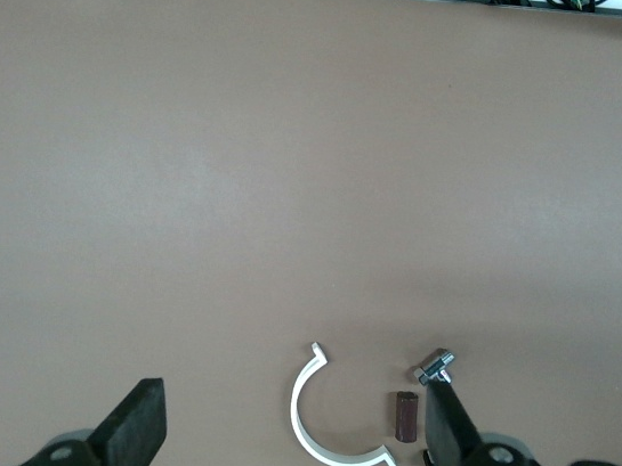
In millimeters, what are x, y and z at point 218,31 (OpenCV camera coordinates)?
(-127, -278, 614)

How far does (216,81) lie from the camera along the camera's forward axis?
0.61 meters

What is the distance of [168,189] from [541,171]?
20.45 inches

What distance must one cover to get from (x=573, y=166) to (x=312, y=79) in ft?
1.26

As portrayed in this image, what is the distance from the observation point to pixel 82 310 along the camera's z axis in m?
0.62

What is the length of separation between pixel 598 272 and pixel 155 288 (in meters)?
0.62

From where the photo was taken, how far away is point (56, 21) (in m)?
0.61

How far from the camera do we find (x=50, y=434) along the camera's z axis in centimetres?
61.8

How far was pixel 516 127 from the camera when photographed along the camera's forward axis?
1.996 ft

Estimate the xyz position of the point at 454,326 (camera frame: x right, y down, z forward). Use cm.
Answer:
(20.1, 13.1, 61.0)

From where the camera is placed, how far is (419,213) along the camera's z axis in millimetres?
611

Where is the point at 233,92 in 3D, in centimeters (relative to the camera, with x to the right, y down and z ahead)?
(-10.7, -19.3, 61.3)

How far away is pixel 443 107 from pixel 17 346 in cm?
67.8

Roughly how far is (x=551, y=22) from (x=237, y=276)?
0.56m

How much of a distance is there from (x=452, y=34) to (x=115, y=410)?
2.084 ft

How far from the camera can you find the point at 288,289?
61.3 cm

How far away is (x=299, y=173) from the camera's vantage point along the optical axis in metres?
0.61

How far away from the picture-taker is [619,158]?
1.989 feet
